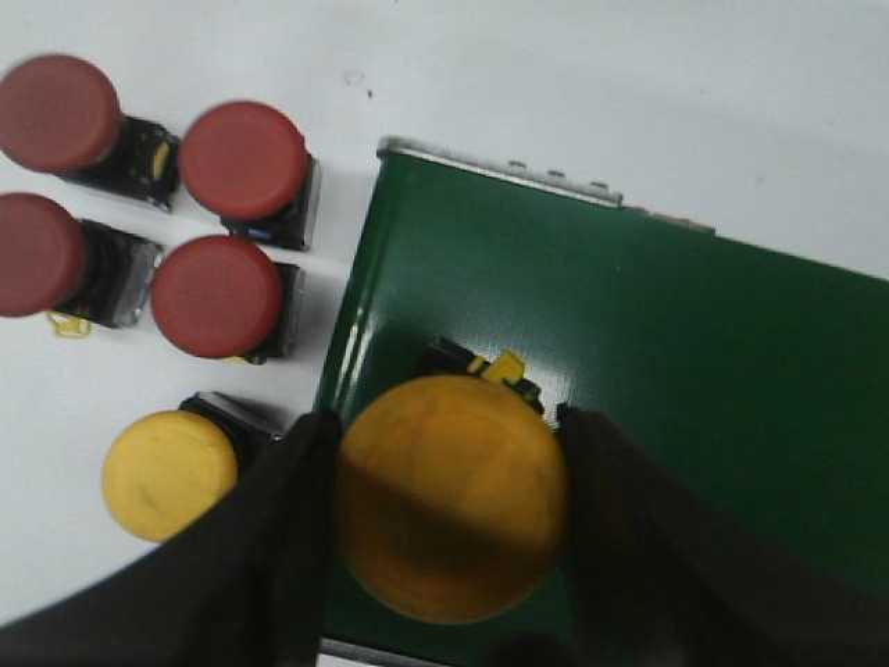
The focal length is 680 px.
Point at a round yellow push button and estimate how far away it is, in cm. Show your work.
Location: (452, 480)
Opposite edges: (443, 623), (458, 377)
Size in the image = √((458 - 443)² + (623 - 377)²) = 246 px
Physical size ≈ 3.9 cm
Distance from the camera = focal length × physical size / size in the image = 680 × 3.9 / 246 = 10.8 cm
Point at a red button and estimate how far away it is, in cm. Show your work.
Location: (60, 110)
Opposite edges: (61, 56), (61, 173)
Size in the image = 173 - 56 = 117 px
Physical size ≈ 3.6 cm
Distance from the camera = focal length × physical size / size in the image = 680 × 3.6 / 117 = 20.9 cm
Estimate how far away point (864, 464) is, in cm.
22.1
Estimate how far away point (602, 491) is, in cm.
10.1
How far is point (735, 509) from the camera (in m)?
0.217
